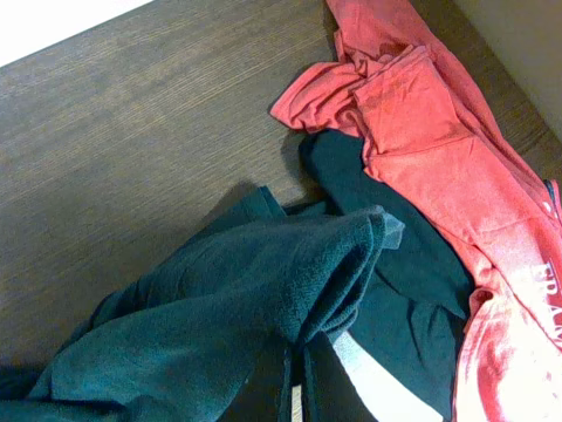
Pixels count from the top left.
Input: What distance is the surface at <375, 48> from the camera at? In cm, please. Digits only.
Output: 48
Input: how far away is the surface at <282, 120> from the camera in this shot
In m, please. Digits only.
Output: 0.45
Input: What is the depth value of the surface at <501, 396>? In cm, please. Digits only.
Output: 39
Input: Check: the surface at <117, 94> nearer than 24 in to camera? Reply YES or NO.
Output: YES.
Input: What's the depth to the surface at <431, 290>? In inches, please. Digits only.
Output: 16
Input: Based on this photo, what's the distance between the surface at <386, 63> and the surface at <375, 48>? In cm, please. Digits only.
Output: 4
